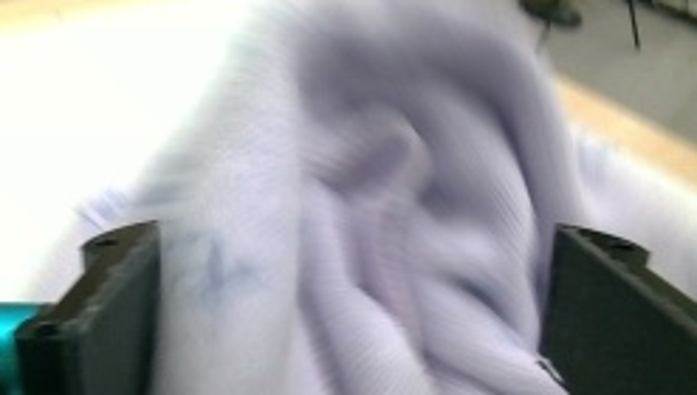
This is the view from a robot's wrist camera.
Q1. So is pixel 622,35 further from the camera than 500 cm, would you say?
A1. Nope

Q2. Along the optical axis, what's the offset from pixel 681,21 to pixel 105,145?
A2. About -273.8 cm

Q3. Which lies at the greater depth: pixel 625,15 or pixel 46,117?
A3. Pixel 625,15

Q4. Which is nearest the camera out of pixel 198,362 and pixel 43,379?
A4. Pixel 43,379

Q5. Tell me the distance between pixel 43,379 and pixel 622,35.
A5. About 286.2 cm

